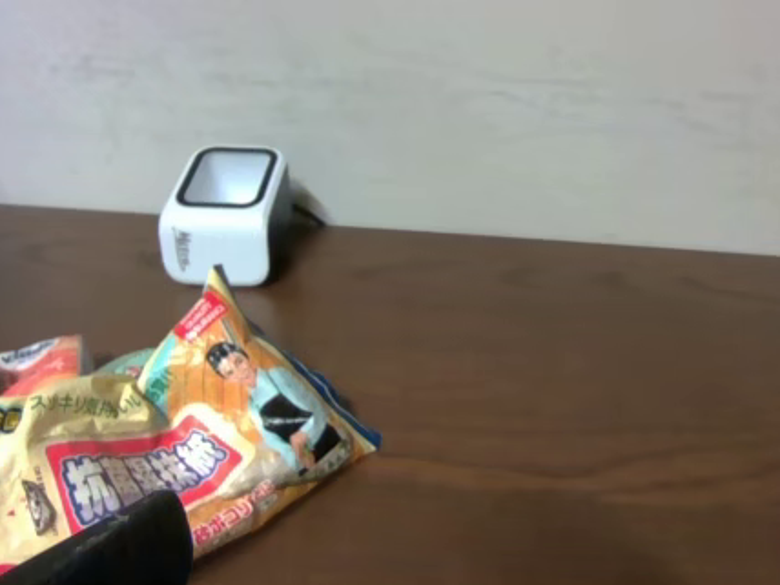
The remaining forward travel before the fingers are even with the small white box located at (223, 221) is 38.2 centimeters.
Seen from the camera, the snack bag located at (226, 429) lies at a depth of 28.0 centimeters.
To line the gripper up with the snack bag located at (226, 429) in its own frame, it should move 12.1 centimeters to the left and 9.0 centimeters down.
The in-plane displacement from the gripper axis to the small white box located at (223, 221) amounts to 20.4 centimeters to the left and 4.7 centimeters down.
